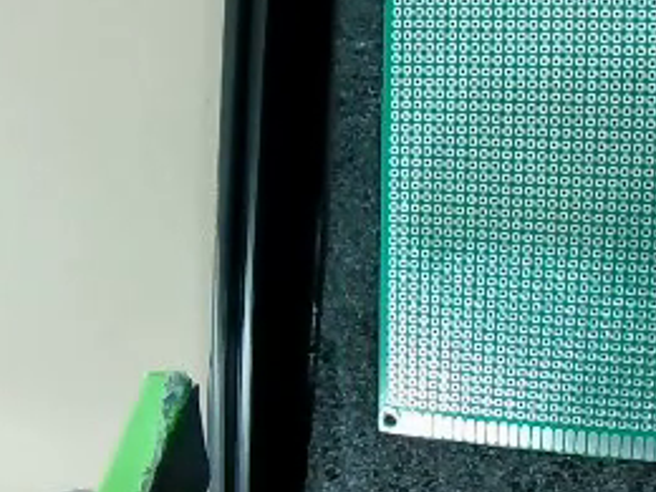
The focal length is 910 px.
Q: Out of the spot at pixel [152, 314] and the spot at pixel [425, 304], which one is the farther away?
A: The spot at pixel [152, 314].
Q: How much depth separates the spot at pixel [536, 46] from the spot at pixel [157, 240]?
A: Approximately 2.4 in.
Q: Range to the spot at pixel [140, 266]?
A: Approximately 9.8 in.
Q: distance the spot at pixel [152, 314] and the spot at pixel [425, 304]
A: Approximately 3.3 in.
Q: Checking: how far is the spot at pixel [518, 389] from my camera right now?
A: Approximately 8.0 in.
Q: What is the depth value of the spot at pixel [87, 23]?
A: Approximately 9.5 in.
